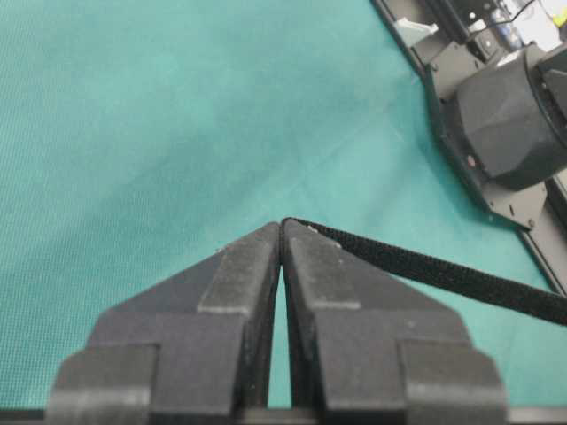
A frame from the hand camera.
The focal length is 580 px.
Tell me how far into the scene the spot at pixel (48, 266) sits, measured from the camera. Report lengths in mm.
259 millimeters.
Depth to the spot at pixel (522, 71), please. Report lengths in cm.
54.4 centimeters.
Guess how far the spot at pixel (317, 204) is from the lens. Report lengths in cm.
40.6 centimeters.
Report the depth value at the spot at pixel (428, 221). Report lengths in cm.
50.2 centimeters.
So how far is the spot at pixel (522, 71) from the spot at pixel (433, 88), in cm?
8.2 centimeters.
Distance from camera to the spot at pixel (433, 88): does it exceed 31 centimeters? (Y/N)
Y.
